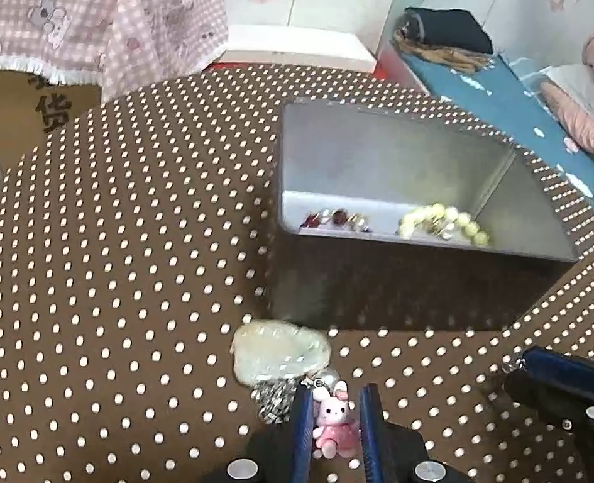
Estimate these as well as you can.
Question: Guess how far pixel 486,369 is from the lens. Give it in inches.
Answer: 7.2 inches, roughly.

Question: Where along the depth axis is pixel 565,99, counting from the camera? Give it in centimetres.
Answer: Roughly 115.2 centimetres.

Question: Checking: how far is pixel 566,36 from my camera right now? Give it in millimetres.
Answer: I'd estimate 1343 millimetres.

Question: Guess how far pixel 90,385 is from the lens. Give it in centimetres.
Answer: About 15.2 centimetres from the camera.

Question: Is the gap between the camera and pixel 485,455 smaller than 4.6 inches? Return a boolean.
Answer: False

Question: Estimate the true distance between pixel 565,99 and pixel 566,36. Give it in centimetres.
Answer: approx 55.8 centimetres

